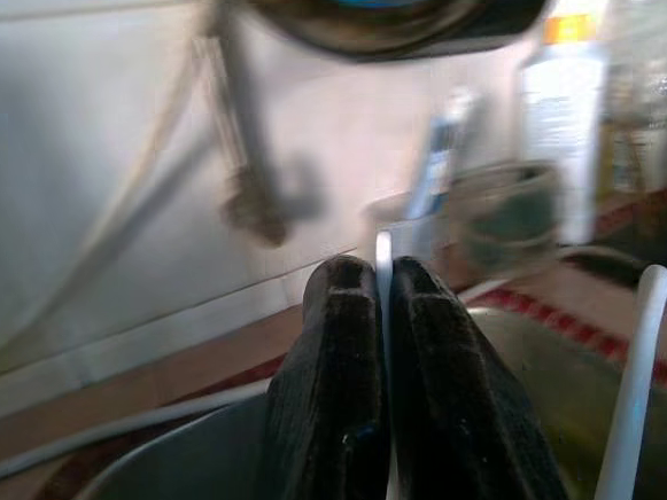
farthest of point 98,114 and point 308,317 ... Point 98,114
point 146,424 distance to camera ... 34.4 cm
farther of point 74,133 and point 598,314 ... Point 598,314
